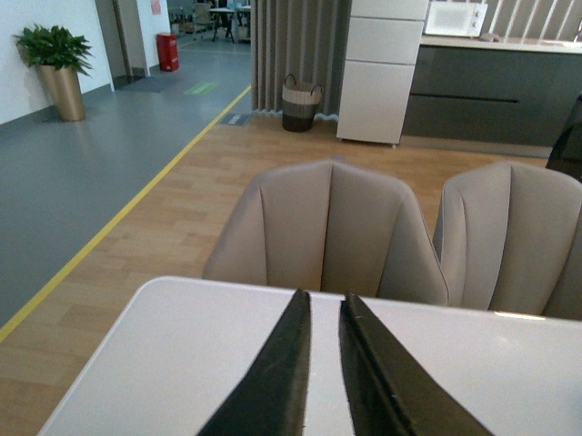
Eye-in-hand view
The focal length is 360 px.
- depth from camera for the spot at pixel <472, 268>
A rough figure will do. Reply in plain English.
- From the lens, the spot at pixel <472, 268> is about 81 cm away.
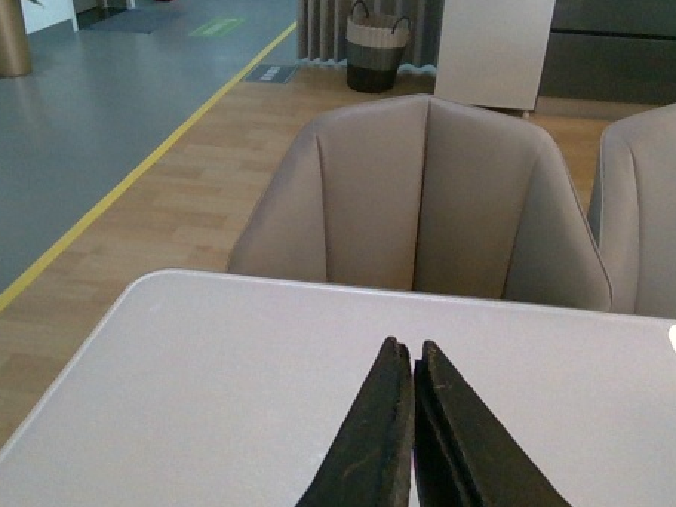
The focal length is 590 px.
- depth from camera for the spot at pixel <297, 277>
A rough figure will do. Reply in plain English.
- From the lens, the spot at pixel <297, 277> is about 81 cm away.
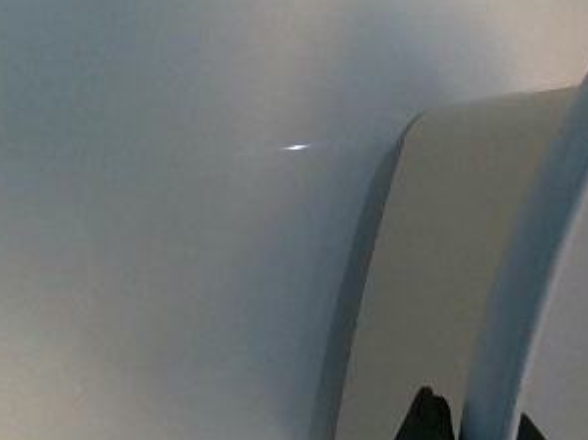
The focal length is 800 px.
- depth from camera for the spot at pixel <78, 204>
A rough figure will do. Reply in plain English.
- From the lens, the spot at pixel <78, 204> is about 37 cm away.
